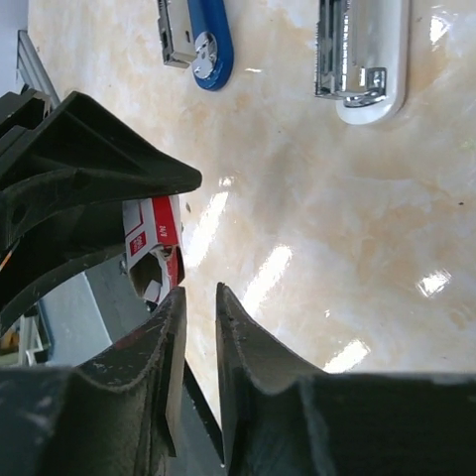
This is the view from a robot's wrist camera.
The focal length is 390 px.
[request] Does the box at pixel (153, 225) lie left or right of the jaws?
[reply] left
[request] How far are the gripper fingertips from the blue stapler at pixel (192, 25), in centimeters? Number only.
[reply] 18.9
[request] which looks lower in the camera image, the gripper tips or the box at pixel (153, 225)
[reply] the gripper tips
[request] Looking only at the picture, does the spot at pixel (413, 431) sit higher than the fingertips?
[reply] no
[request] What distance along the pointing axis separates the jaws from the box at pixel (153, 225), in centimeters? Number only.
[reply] 3.9
